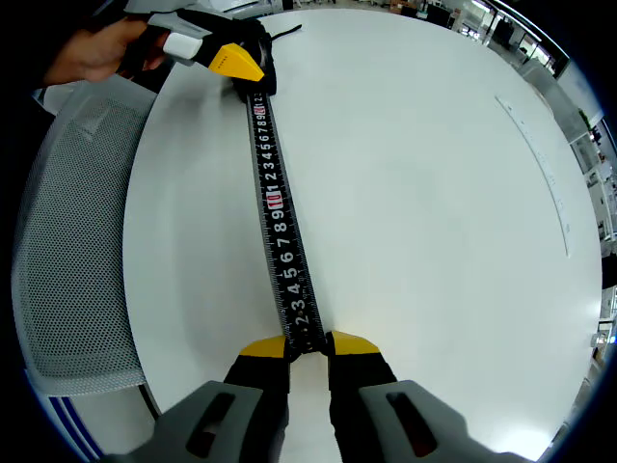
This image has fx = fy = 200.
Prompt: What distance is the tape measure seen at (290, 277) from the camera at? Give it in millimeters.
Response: ~119 mm

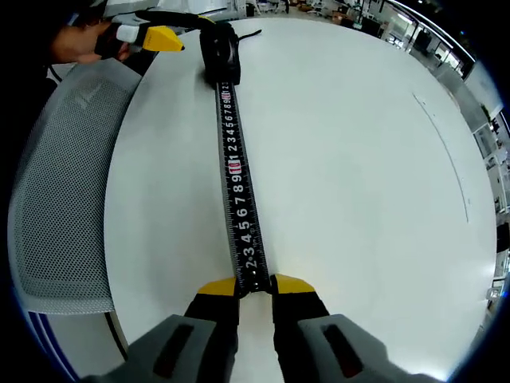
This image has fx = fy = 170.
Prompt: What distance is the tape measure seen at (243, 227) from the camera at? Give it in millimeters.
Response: ~119 mm

